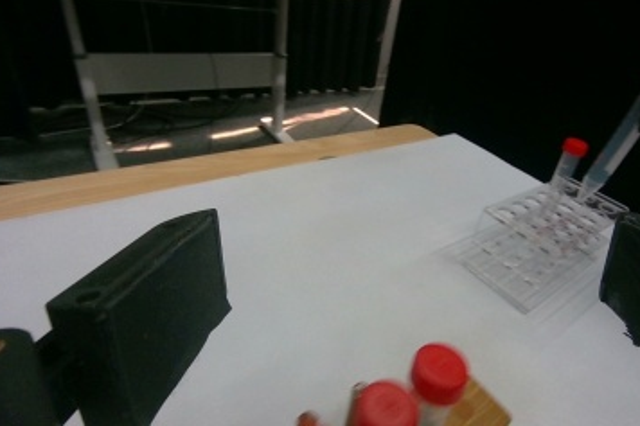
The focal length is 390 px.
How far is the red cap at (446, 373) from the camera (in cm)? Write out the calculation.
Physical span ≈ 2.1 cm
Edges: (412, 373), (468, 373)
Apparent span = 468 - 412 = 56 px
Distance = focal length · physical span / apparent span = 390 · 2.1 / 56 = 14.6 cm
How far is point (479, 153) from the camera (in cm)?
65.4
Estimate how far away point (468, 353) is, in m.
0.311
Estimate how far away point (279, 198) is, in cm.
44.2
